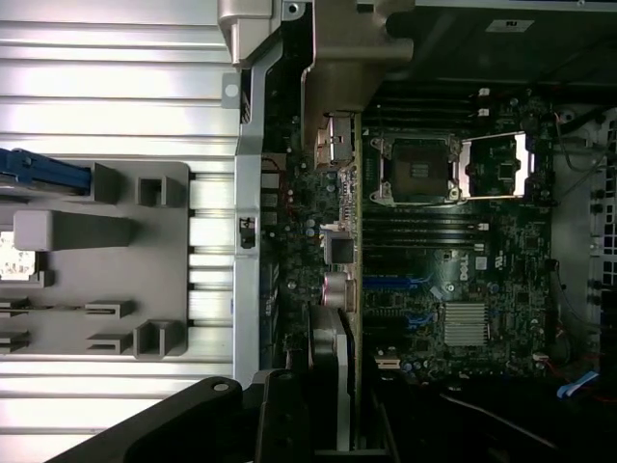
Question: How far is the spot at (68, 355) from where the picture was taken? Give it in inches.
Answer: 16.1 in, roughly.

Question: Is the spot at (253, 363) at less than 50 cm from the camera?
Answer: yep

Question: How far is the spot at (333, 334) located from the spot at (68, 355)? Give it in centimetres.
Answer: roughly 40.3 cm

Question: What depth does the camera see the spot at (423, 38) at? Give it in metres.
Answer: It's roughly 0.305 m from the lens.

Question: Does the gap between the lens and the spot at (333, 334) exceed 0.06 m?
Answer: yep

